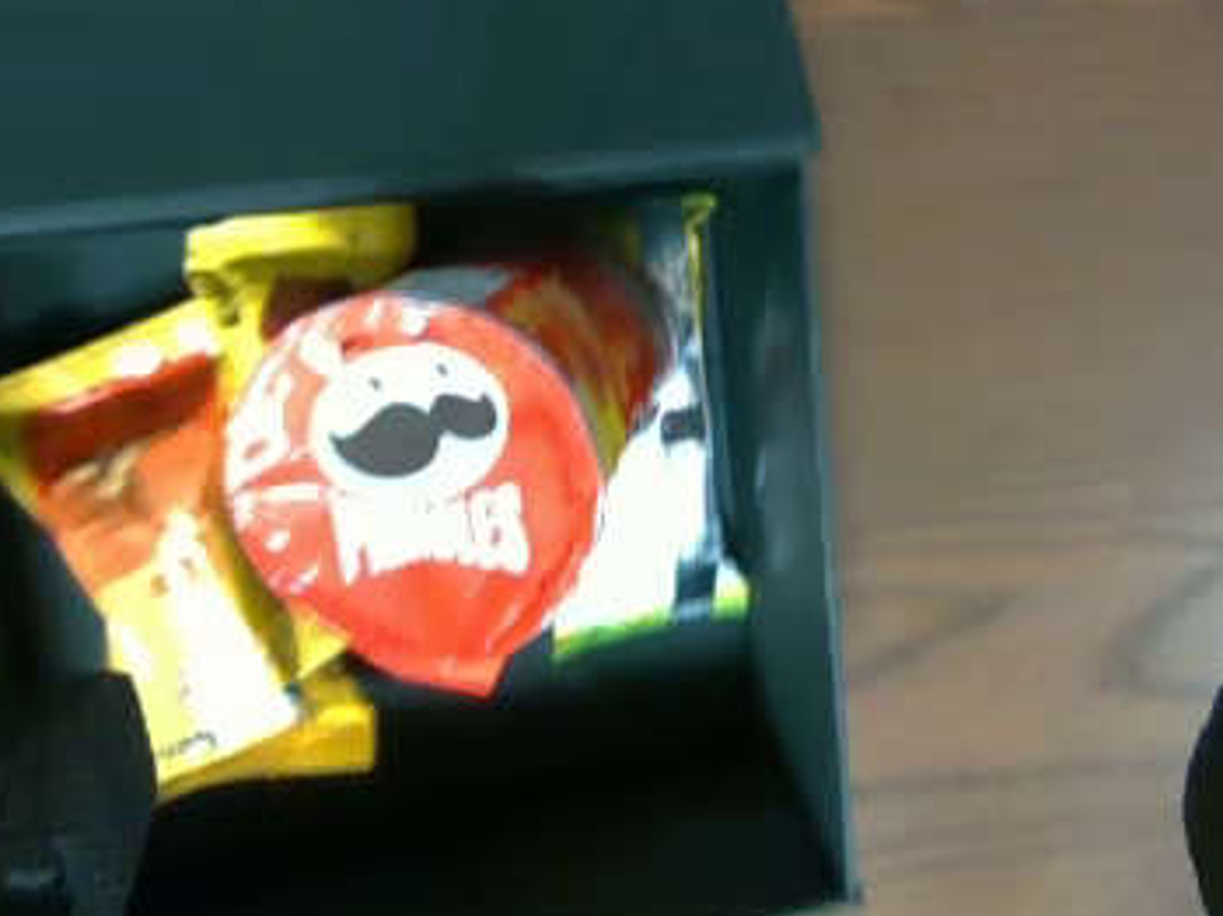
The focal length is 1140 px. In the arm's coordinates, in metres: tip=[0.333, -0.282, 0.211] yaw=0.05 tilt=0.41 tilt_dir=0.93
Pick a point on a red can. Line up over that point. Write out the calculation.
Red can: at (449, 396)
Where the gripper would land: (489, 439)
Offset right in the image: about -0.007 m
Offset up in the image: about 0.007 m
Image right, in the arm's axes = (cos(yaw), sin(yaw)) = (cos(0.05), sin(0.05)) = (0.999, 0.050)
Image up, in the arm's axes = (-sin(yaw), cos(yaw)) = (-0.050, 0.999)
Move = offset right * image right + offset up * image up = -0.007 * (0.999, 0.050) + 0.007 * (-0.050, 0.999) = (-0.007, 0.007) m
Target = tip + move = (0.333, -0.282) + (-0.007, 0.007) = (0.326, -0.275) m
Length of the move = sqrt((-0.007)^2 + 0.007^2) = 0.010 m
Lined up to begin with (within 0.02 m)? 0.010 < 0.02, so yes
